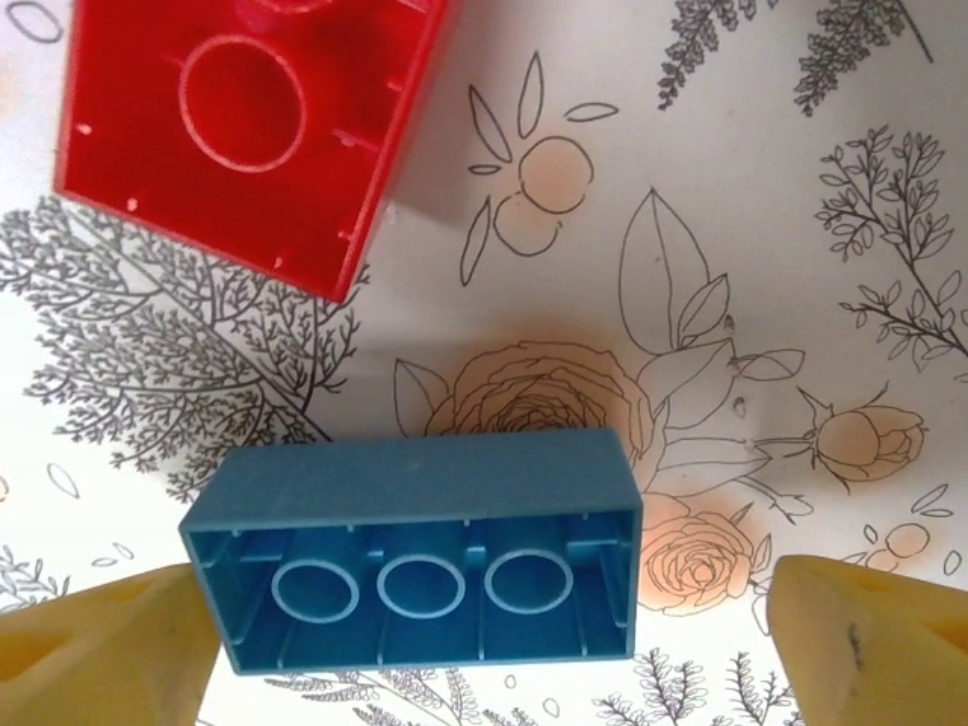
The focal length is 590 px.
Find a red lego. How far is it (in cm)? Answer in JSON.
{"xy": [250, 127], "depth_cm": 6.0}
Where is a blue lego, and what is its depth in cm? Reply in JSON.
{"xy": [416, 567], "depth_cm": 9.2}
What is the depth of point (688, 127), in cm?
8.0
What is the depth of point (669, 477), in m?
0.11
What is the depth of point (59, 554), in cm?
11.4
